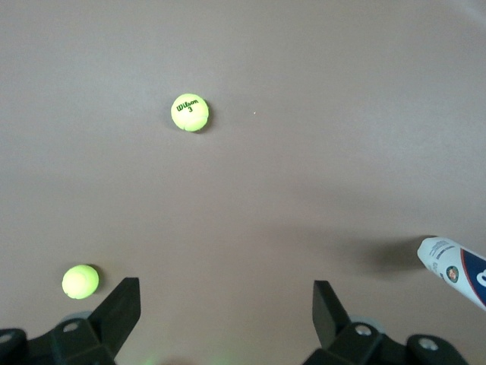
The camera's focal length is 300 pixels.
Let me know the depth of the tennis ball at <190, 110>. Tell me briefly.
About 53 centimetres.

Tell me the width of the tennis ball at <190, 110> in the real world. Tell me briefly.
I'd put it at 7 centimetres.

